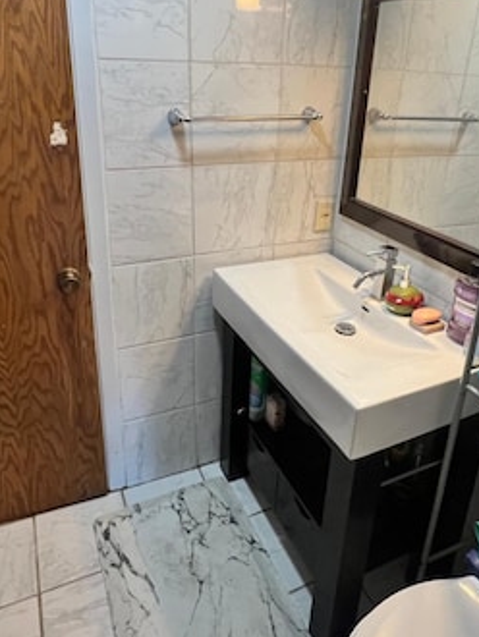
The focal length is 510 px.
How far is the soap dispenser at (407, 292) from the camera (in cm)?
143.3
